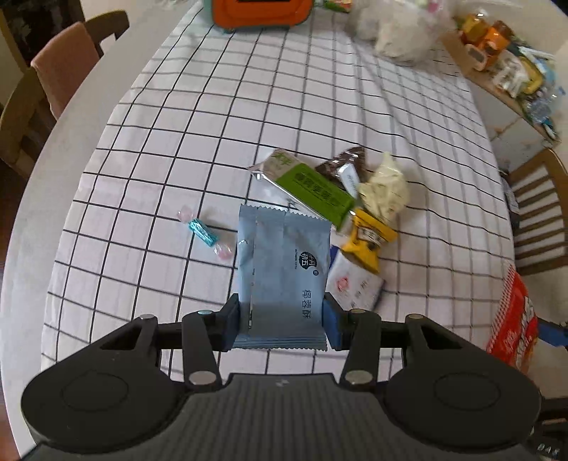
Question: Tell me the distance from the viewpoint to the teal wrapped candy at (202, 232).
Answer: ~25.7 cm

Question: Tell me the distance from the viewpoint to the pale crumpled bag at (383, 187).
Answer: ~26.3 cm

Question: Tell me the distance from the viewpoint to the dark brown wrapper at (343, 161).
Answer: ~28.2 cm

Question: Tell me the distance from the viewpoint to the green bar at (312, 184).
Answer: ~28.1 cm

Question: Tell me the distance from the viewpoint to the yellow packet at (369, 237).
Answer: ~27.0 cm

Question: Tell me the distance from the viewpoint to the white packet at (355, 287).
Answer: ~25.7 cm

